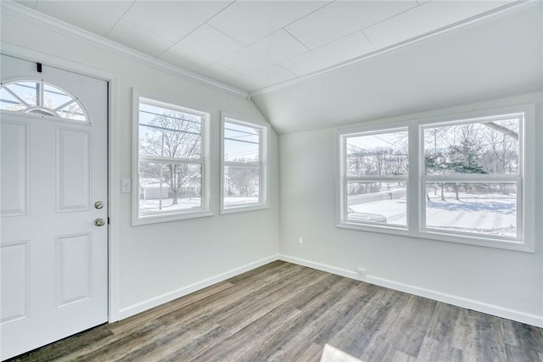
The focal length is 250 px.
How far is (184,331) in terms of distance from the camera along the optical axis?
2.15 m

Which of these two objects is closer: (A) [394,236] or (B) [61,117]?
(B) [61,117]

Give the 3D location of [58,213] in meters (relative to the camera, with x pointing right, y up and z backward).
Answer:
(-1.72, -0.26, -2.01)

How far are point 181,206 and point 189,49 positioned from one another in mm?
1640

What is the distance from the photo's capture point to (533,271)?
89.3 inches

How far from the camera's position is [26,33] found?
1.85 metres

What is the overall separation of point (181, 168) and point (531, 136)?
3.46 metres

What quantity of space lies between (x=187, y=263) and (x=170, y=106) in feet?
5.80

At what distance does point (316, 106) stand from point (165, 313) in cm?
292

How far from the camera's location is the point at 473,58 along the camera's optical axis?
2.14 meters

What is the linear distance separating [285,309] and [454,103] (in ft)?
9.04

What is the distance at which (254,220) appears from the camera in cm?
370

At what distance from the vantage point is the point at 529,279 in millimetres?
2277

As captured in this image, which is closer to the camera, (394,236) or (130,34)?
(130,34)

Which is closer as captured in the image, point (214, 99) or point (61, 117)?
point (61, 117)

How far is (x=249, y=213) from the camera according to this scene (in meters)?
3.62

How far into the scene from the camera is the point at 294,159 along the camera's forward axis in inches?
156

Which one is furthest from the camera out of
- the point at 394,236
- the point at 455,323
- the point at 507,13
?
the point at 394,236

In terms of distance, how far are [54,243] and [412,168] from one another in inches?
140

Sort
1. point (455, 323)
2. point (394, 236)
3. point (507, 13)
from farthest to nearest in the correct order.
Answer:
1. point (394, 236)
2. point (455, 323)
3. point (507, 13)

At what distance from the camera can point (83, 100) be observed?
213cm

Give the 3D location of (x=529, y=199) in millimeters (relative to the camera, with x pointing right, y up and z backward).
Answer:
(2348, -170, -2271)

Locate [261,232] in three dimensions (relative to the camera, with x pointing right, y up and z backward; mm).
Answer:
(-150, -796, -3830)
